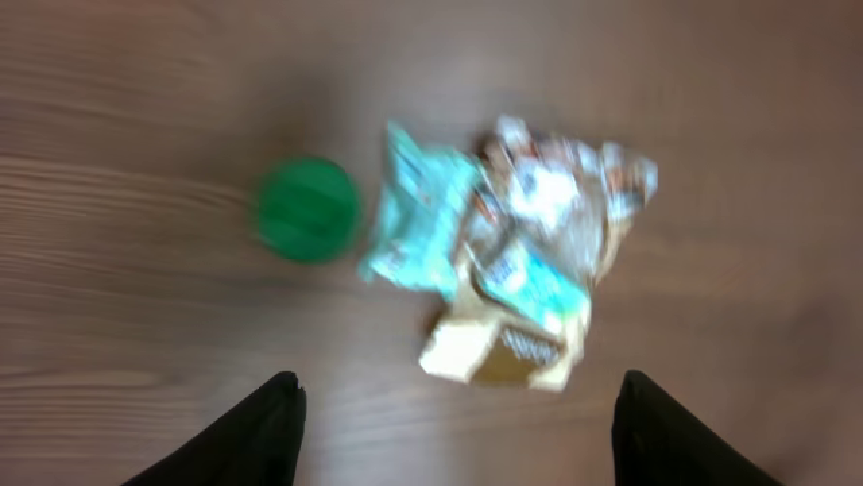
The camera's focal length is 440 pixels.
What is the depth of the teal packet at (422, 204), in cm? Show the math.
Real size ≈ 11.3 cm
Endpoints: (403, 286), (436, 147)
Size in the image = sqrt((436 - 403)^2 + (286 - 147)^2) = 143 px
Distance from the camera = focal length * real size / size in the image = 440 * 11.3 / 143 = 34.8 cm
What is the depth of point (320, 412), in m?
0.388
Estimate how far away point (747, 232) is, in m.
0.424
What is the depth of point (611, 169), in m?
0.368
